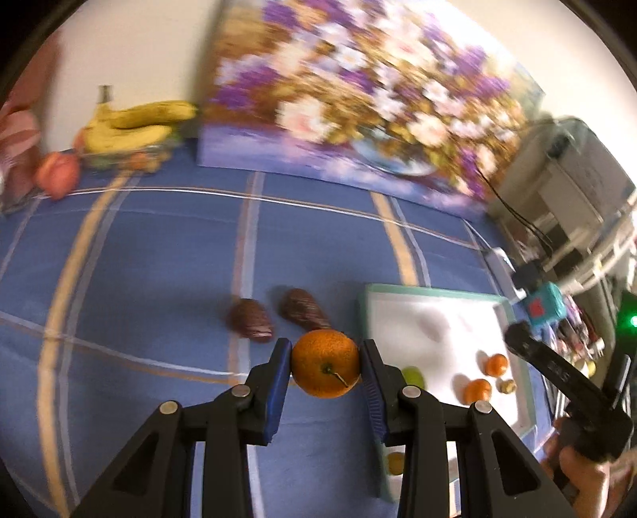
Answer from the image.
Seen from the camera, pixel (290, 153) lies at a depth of 337mm.
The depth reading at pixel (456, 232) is 438mm.
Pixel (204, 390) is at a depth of 181mm.
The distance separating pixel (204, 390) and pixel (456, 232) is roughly 496mm.
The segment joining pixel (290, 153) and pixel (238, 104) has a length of 113mm.
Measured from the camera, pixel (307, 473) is 167mm away.
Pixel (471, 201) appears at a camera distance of 444mm.
